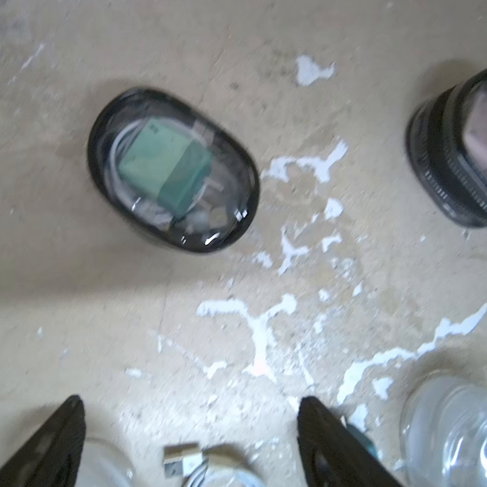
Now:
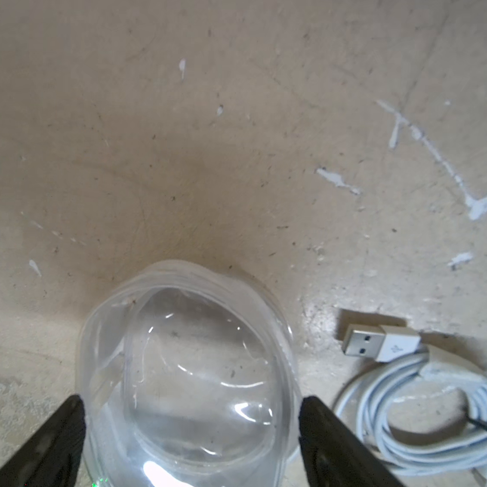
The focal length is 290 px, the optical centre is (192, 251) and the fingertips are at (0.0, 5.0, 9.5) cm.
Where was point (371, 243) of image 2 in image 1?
[164, 403]
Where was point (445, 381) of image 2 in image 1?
[222, 477]
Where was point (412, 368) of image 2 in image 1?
[201, 475]
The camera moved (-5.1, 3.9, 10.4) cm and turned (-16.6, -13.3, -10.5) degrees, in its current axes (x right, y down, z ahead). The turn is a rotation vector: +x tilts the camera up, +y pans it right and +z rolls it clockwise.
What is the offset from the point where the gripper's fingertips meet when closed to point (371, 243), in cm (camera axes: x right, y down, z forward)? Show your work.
Match in image 1: (164, 403)
Lens distortion: small
Without the rotation = (164, 403) rotated by (16.6, 13.3, 10.5) degrees = (214, 307)
Shift in x = 214 − 371 = -157 px
Pixels from centre = 214 − 192 = 22 px
Depth = (focal length × move right − pixels from centre × move ahead) ÷ shift = (290 × (-5.1) − 22 × 10.4) ÷ (-157) = (-1479 − 228.8) ÷ (-157) = -1707.8 ÷ (-157) = 10.9 cm
Right of the camera = (x − centre x) × depth ÷ focal length = (371 − 192) × 10.9 ÷ 290 = 6.7 cm
Down from the camera = (y − centre y) × depth ÷ focal length = (243 − 251) × 10.9 ÷ 290 = -0.3 cm
Offset = (right, down, depth) − fingertips = (6.7, -0.3, 10.9) − (0.0, 5.0, 9.5) = (6.7, -5.3, 1.4) cm
Would the fingertips close on that exact spot? no
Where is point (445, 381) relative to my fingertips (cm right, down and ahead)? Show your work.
Match in image 1: (222, 477)
Lens distortion: small
Without the rotation = (222, 477) rotated by (16.6, 13.3, 10.5) degrees = (252, 376)
Shift in x = 252 − 445 = -193 px
Pixels from centre = 252 − 192 = 60 px
Depth = (focal length × move right − pixels from centre × move ahead) ÷ shift = (290 × (-5.1) − 60 × 10.4) ÷ (-193) = (-1479 − 624) ÷ (-193) = -2103 ÷ (-193) = 10.9 cm
Right of the camera ≈ 9.6 cm
Down from the camera ≈ 4.6 cm
Offset = (right, down, depth) − fingertips = (9.6, 4.6, 10.9) − (0.0, 5.0, 9.5) = (9.6, -0.4, 1.4) cm
Would the fingertips close on that exact spot? no
